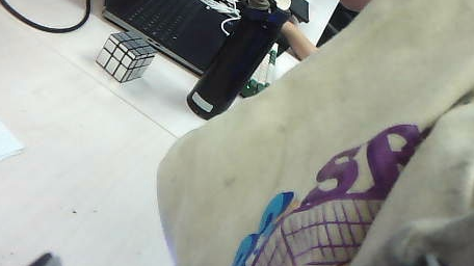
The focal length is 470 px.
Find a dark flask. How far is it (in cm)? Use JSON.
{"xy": [237, 56], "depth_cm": 79.8}
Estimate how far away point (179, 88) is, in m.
0.873
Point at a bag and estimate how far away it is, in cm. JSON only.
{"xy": [412, 135], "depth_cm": 13.9}
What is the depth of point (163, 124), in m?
0.754
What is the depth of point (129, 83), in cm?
78.8
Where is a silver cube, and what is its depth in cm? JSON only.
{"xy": [126, 56], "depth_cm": 76.8}
